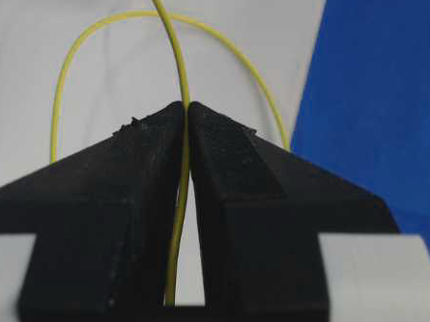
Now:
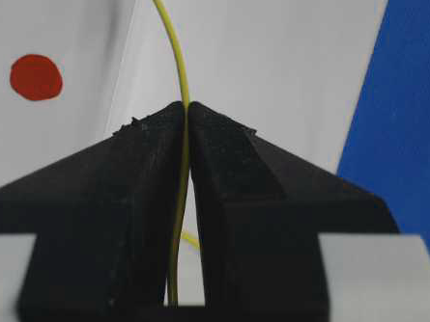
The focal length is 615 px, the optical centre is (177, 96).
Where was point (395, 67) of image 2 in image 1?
out of view
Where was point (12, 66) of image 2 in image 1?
out of view
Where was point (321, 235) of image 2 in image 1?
on the gripper
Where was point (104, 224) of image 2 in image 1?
on the gripper
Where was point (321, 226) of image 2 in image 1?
on the gripper
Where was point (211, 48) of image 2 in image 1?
out of view
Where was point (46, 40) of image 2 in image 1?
out of view
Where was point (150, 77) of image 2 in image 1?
out of view
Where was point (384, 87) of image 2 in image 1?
out of view
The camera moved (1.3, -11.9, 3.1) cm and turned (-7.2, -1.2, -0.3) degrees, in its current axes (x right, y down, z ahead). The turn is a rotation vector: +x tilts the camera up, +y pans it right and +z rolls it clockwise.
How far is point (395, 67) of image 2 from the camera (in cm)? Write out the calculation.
In image 1: out of view, so can't triangulate
Estimated depth ≈ 23.6 cm
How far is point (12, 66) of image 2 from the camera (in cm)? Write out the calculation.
In image 1: out of view, so can't triangulate
Estimated depth ≈ 20.0 cm
